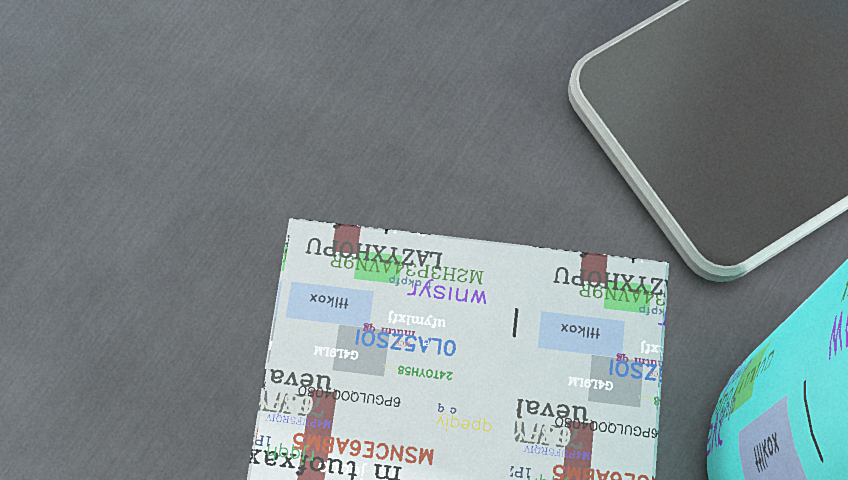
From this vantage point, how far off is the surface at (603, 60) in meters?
about 0.337m
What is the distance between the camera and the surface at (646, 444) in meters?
about 0.287m
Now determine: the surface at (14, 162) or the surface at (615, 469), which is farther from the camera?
the surface at (14, 162)
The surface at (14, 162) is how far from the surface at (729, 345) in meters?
about 0.184m
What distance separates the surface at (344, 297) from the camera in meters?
about 0.297m
